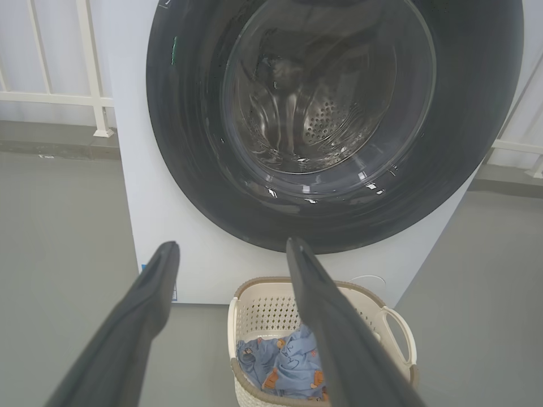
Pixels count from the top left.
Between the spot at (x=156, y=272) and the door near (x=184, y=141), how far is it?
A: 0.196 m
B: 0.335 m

B: 0.335 m

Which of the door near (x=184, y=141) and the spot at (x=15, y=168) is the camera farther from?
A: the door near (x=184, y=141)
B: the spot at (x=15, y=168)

B: the spot at (x=15, y=168)

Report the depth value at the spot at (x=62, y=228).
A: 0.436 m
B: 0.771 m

B: 0.771 m

